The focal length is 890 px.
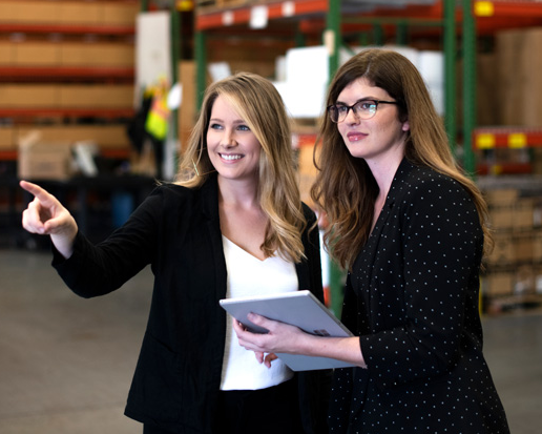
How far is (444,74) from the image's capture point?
651 centimetres

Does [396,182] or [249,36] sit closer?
[396,182]

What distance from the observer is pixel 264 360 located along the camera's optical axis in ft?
7.00

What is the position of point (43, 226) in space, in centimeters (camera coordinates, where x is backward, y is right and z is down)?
(-183, -47, 2)

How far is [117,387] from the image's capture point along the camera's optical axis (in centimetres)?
498

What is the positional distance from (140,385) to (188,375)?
13 cm

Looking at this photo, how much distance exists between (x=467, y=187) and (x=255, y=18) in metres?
5.20

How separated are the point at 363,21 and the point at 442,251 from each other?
226 inches

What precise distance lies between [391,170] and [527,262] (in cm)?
516

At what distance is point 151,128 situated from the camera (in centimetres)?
1038

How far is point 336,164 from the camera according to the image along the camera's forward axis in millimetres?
2156

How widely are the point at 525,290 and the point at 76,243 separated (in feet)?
17.9

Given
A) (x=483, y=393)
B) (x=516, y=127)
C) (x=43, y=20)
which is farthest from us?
(x=43, y=20)

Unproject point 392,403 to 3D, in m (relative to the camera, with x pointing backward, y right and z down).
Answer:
(-1.86, 0.26, 0.39)

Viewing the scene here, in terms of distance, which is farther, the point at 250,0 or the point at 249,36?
the point at 249,36

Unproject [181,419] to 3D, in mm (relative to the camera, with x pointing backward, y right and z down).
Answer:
(-2096, -213, 480)

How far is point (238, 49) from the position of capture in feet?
33.7

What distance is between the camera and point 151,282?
8456mm

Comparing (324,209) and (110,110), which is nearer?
(324,209)

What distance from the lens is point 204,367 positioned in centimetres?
212

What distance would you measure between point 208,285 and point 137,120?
29.5 ft

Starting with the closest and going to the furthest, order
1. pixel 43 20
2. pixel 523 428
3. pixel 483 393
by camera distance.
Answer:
pixel 483 393 → pixel 523 428 → pixel 43 20

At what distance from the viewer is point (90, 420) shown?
174 inches
